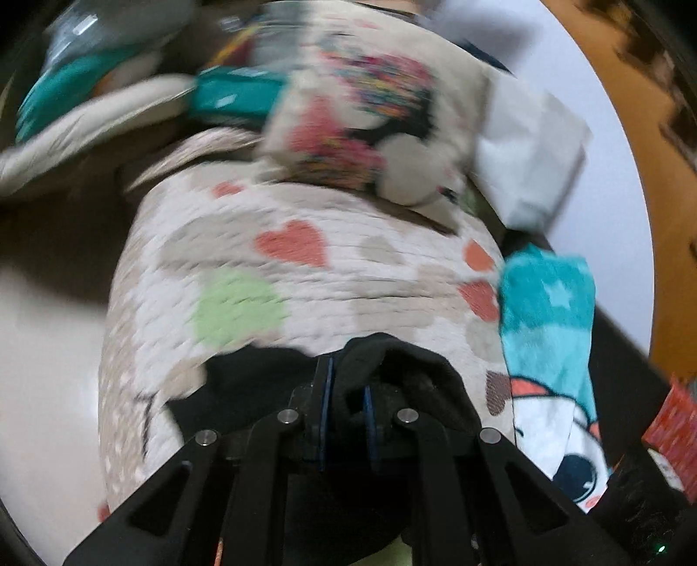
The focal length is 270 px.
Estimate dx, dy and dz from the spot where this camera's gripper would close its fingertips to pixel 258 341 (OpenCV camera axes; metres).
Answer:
(-0.085, 0.012, 0.114)

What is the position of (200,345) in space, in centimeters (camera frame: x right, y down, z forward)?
(-13.6, 4.9, 21.8)

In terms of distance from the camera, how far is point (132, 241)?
9.87 inches

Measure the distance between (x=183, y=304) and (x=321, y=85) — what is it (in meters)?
0.328

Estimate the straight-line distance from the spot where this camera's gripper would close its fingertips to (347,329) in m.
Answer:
0.169

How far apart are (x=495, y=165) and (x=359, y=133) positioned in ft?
1.097

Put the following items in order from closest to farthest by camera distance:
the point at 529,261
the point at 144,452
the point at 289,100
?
the point at 144,452 → the point at 289,100 → the point at 529,261

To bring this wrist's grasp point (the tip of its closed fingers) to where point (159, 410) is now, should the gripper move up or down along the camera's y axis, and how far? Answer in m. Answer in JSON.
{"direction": "down", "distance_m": 0.068}

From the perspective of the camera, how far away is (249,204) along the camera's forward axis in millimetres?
318

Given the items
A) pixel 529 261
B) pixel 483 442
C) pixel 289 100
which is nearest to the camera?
pixel 483 442

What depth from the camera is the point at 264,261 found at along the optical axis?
28.9 cm

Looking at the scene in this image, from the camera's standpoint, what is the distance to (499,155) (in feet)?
1.466

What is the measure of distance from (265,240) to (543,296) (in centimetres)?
42.6

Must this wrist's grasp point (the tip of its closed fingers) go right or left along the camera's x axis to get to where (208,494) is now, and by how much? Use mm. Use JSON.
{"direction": "left", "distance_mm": 35}

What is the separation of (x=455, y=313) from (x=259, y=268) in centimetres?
28.6

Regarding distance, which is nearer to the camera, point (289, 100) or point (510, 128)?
point (289, 100)

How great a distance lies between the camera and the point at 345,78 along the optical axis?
286mm

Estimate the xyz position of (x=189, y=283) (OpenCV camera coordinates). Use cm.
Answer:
(-16.3, -1.0, 24.3)

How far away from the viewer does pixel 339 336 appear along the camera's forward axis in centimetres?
29.1

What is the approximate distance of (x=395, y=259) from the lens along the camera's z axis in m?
0.383

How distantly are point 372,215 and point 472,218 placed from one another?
0.285 metres

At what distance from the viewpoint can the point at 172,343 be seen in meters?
0.208

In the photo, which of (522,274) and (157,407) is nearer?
(157,407)

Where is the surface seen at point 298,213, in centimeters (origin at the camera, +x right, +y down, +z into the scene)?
(-6.7, -10.7, 34.7)

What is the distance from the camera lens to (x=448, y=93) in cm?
32.5

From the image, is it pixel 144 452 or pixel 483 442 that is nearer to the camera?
pixel 483 442

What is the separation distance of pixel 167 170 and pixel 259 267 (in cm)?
22.5
